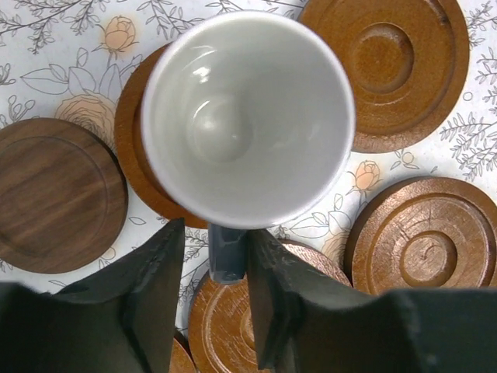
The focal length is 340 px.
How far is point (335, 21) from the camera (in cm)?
18.9
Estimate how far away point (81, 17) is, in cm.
18.5
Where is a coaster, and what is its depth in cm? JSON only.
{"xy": [44, 189], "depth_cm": 18.8}
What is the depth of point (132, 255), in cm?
10.1
